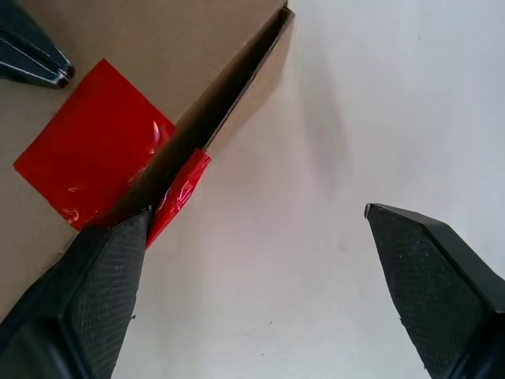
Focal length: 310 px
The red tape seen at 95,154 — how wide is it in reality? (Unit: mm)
Just about 43 mm.
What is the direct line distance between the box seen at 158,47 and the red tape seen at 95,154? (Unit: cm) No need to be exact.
Somewhere around 4 cm.
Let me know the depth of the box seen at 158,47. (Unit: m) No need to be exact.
The camera is 0.10 m from the box seen at 158,47.
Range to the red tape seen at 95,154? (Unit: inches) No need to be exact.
4 in or so.
